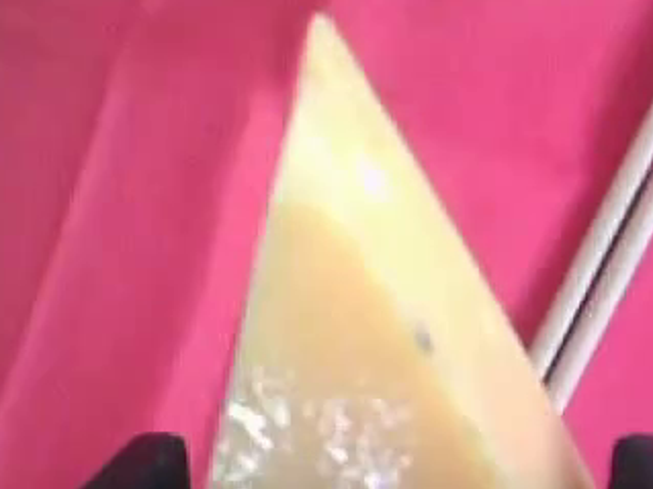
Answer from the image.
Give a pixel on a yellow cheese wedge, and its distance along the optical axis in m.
<400, 471>, 0.093 m
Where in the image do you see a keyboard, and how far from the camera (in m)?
Not found.
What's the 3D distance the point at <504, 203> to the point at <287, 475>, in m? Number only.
0.190
